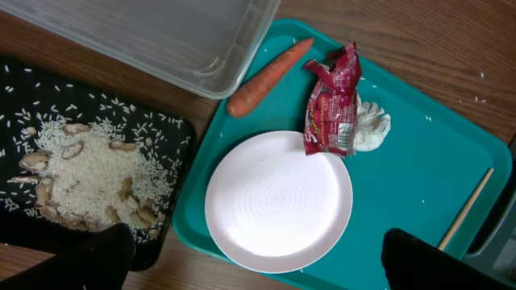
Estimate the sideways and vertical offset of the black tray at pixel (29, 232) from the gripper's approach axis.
26.1 cm left and 14.7 cm down
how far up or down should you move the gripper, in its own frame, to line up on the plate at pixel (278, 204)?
14.4 cm down
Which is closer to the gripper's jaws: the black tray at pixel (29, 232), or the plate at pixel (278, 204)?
plate
